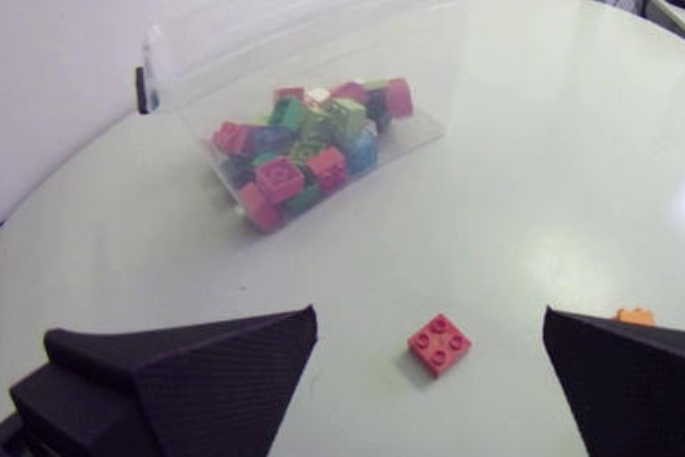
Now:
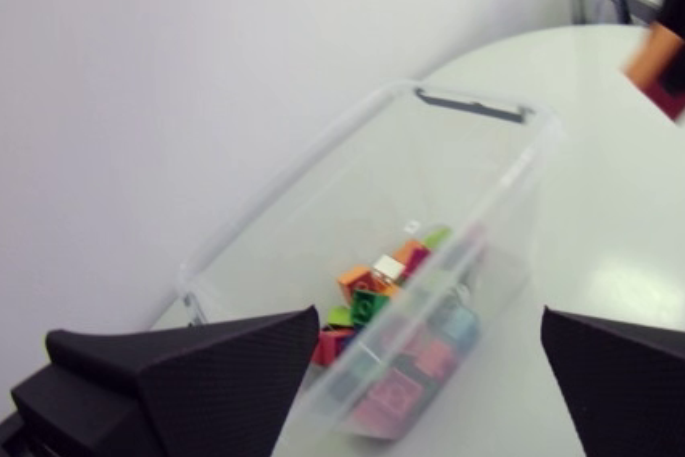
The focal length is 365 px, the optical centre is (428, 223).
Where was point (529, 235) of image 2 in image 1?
[446, 86]
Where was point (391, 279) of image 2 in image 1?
[317, 102]
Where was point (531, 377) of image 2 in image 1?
[409, 212]
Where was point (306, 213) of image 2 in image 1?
[268, 21]
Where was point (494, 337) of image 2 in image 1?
[389, 172]
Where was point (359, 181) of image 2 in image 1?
[321, 14]
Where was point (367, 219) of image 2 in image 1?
[317, 50]
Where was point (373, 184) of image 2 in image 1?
[333, 22]
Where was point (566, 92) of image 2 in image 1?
[544, 33]
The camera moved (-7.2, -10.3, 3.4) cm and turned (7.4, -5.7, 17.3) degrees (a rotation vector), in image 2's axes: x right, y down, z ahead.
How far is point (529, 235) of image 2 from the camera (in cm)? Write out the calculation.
In image 1: (446, 86)
Lens distortion: too large to triangulate
Depth ≈ 31.3 cm
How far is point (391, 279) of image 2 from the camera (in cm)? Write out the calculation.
In image 1: (317, 102)
Lens distortion: too large to triangulate
Depth ≈ 36.5 cm
